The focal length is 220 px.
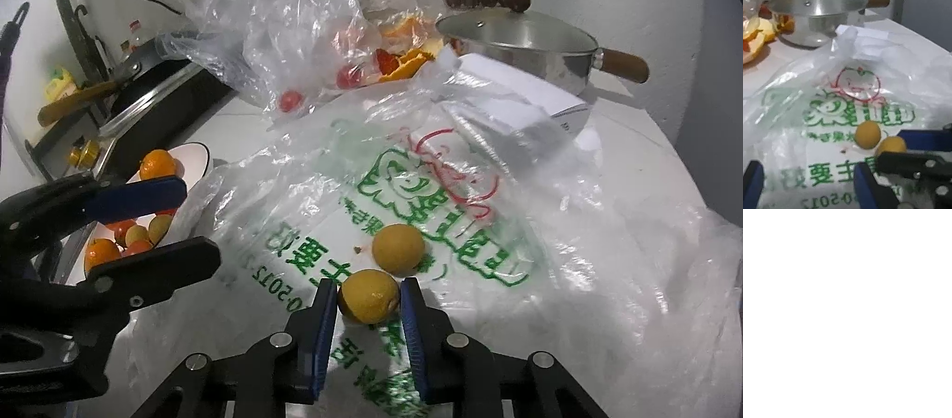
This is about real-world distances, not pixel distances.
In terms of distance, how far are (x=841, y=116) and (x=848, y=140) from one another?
0.030 m

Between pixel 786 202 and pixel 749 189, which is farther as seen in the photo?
pixel 786 202

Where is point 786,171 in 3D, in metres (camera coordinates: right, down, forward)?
(-0.053, 0.060, 0.180)

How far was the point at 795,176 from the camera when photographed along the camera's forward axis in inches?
7.03

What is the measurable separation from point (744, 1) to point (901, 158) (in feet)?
1.234

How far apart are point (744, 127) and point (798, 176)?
2.59 inches

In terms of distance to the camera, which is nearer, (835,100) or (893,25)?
(835,100)

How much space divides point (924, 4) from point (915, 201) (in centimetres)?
50.9

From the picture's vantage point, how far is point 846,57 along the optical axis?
21.1 centimetres

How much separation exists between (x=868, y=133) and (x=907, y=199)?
7.0 cm

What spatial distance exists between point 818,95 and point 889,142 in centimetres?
9.8

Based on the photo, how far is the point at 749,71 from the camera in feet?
0.937

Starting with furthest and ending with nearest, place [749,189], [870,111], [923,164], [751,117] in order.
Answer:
[870,111], [751,117], [923,164], [749,189]

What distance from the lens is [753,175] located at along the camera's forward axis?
0.308ft

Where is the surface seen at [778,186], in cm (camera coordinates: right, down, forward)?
(-5.7, 7.1, 16.9)

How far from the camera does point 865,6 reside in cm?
31.5

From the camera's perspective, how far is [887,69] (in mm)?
230

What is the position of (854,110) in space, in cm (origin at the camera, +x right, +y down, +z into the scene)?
(0.8, 0.6, 23.9)

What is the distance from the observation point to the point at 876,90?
239 millimetres

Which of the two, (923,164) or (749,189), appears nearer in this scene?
(749,189)

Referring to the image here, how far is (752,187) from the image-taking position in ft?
0.291

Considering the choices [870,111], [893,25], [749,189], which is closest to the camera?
[749,189]

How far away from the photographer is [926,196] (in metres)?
0.173
